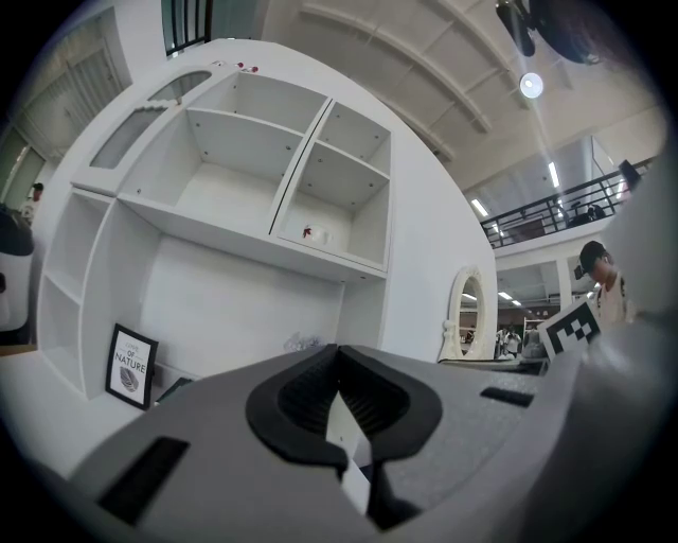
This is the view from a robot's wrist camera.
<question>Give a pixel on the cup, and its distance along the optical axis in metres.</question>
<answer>(316,234), 0.448 metres</answer>
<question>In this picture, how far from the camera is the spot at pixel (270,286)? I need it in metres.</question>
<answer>Approximately 0.507 metres.</answer>
